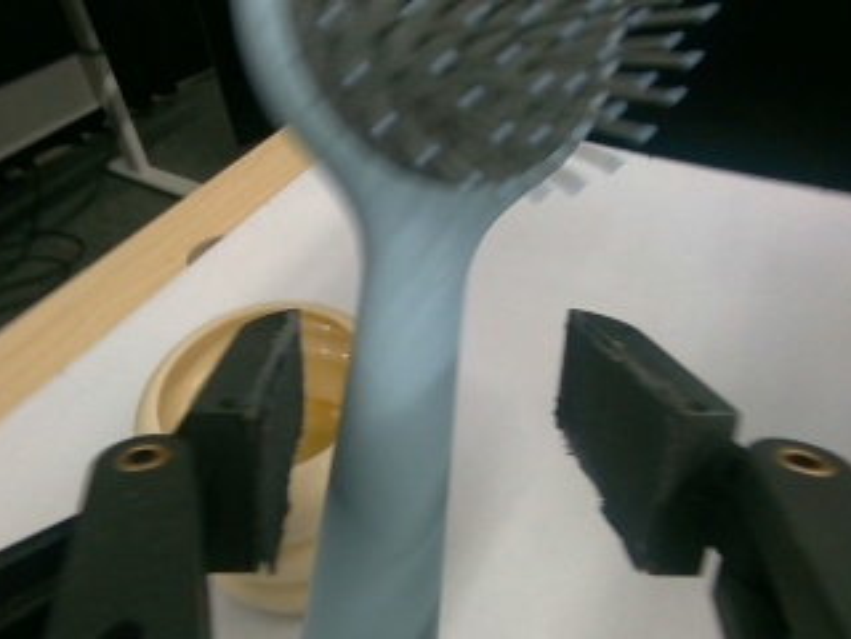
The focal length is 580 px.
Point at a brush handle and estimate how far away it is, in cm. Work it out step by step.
Location: (376, 579)
Edges: (345, 420), (451, 432)
Apparent size = √((451 − 345)² + (432 − 420)²) = 107 px
Actual size ≈ 2.2 cm
Depth = focal length × actual size ÷ apparent size = 580 × 2.2 ÷ 107 = 11.9 cm
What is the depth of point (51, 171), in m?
1.868
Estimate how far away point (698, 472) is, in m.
0.074
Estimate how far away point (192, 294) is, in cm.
40.0
